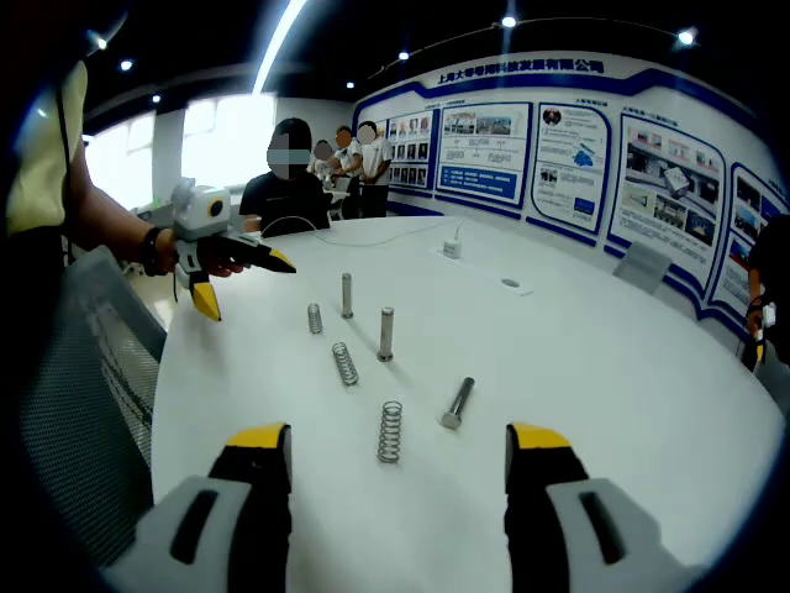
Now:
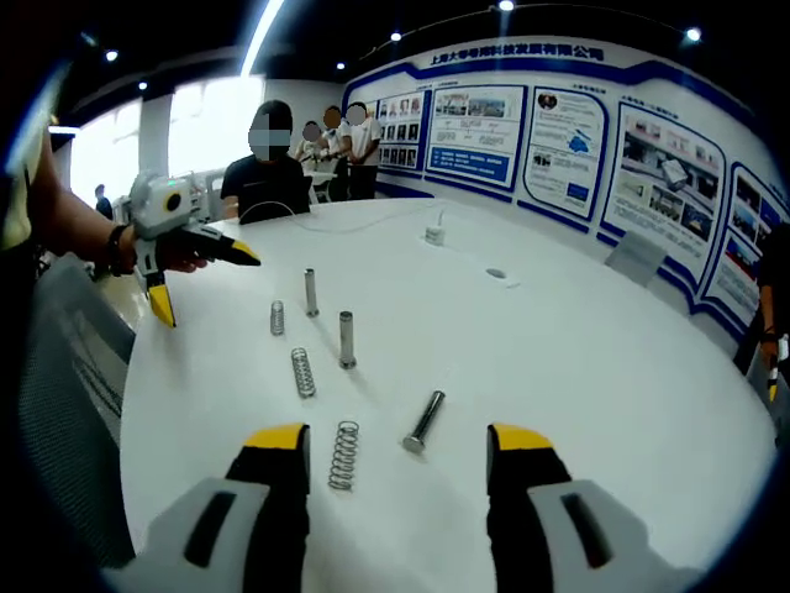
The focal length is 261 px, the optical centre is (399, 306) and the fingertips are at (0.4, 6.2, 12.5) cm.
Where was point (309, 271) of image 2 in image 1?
[346, 275]
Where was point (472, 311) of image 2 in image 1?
[490, 315]
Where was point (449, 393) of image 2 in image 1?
[476, 381]
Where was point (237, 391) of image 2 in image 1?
[281, 381]
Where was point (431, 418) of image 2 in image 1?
[464, 398]
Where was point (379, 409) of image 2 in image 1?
[417, 394]
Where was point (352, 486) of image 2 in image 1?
[398, 459]
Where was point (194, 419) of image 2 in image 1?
[236, 406]
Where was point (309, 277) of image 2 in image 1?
[346, 281]
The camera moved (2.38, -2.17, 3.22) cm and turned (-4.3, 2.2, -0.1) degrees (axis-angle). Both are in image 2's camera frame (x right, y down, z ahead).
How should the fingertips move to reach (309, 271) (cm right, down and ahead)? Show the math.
Same point in image 1: (346, 275)
Lens distortion: too large to triangulate
Depth by eye ~ 27.9 cm
Right of the camera ~ -10.1 cm
Down from the camera ~ -3.9 cm
From the fingertips = (right, down, depth) - fingertips = (-10.1, -3.9, 27.9) - (0.4, 6.2, 12.5) = (-10.5, -10.1, 15.4) cm
If I closed now, would that point be between the fingertips? no
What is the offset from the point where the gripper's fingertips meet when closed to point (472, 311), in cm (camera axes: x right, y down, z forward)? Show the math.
Same point in image 1: (490, 315)
Lens distortion: small
With the camera's turn undone = (490, 315) rotated by (4.3, -2.2, 0.1) degrees = (479, 296)
Parallax in y = 296 - 311 = -15 px
Pixels from centre = 296 - 306 = -10 px
Depth = (focal length * move down - pixels from centre * move ahead) / parallax = (261 * (-2.17) - (-10) * 3.22) / (-15) = (-566.37 - (-32.2)) / (-15) = -534.17 / (-15) = 35.6 cm
Right of the camera ~ 10.3 cm
Down from the camera ~ 0.8 cm
From the fingertips = (right, down, depth) - fingertips = (10.3, 0.8, 35.6) - (0.4, 6.2, 12.5) = (9.9, -5.4, 23.1) cm
If I closed now, would that point be between the fingertips? no
